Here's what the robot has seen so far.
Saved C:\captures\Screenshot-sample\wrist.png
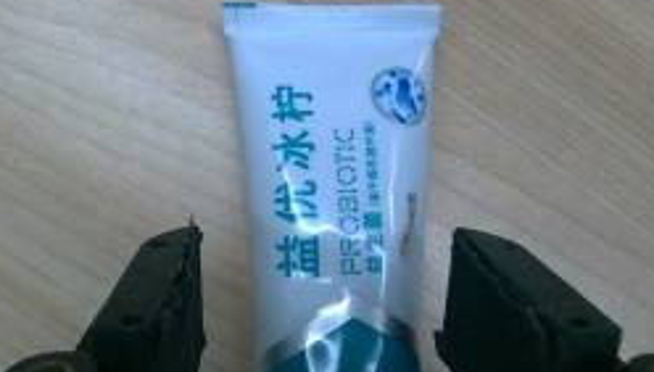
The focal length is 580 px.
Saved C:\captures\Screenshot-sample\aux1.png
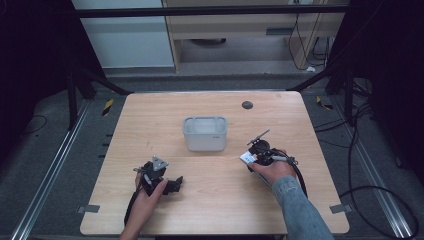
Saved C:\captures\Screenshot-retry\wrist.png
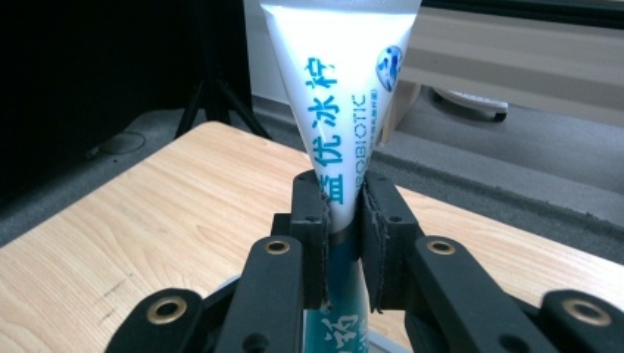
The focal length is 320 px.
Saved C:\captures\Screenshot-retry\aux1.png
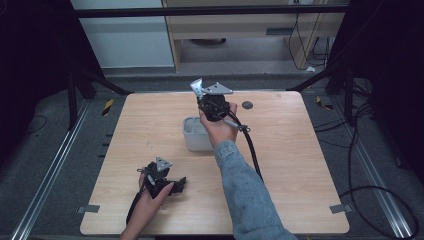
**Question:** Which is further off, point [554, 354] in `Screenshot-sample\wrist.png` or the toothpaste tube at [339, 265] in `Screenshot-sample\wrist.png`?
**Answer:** toothpaste tube at [339, 265] in `Screenshot-sample\wrist.png`

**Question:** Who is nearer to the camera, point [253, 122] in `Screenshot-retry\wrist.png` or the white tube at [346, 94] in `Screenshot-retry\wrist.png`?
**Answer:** white tube at [346, 94] in `Screenshot-retry\wrist.png`

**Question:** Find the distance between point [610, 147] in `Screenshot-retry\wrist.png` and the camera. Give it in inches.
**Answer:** 56.9

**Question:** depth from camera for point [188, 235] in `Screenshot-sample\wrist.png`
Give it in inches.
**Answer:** 3.7

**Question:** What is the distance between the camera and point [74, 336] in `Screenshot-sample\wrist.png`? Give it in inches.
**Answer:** 4.6

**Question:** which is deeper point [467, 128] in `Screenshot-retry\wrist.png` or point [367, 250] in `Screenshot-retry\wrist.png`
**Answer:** point [467, 128] in `Screenshot-retry\wrist.png`

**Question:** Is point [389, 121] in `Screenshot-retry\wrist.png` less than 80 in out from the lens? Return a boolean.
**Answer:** true

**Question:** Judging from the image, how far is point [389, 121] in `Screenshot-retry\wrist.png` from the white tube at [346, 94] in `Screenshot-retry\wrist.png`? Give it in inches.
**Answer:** 56.1

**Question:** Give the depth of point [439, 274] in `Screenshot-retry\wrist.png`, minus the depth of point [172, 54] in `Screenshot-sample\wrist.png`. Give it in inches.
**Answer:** -2.7

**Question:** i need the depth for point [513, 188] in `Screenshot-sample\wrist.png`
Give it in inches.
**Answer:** 5.2

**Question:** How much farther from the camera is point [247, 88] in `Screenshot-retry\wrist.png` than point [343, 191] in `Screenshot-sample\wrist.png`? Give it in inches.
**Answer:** 50.4

